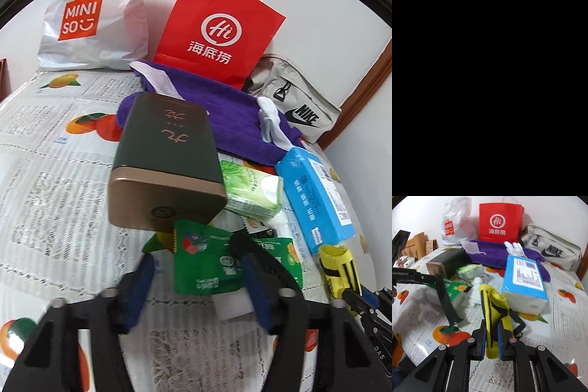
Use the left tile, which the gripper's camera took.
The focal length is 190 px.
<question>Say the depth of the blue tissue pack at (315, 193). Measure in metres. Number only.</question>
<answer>0.215</answer>
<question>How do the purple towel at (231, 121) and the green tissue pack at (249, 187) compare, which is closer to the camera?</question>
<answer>green tissue pack</answer>
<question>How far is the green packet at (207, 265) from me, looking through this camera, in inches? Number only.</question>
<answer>4.6</answer>
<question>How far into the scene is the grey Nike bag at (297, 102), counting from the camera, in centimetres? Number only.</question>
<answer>40.7</answer>
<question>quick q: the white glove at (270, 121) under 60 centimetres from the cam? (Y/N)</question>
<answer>Y</answer>
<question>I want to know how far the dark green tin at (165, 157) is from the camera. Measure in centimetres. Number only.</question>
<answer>11.8</answer>
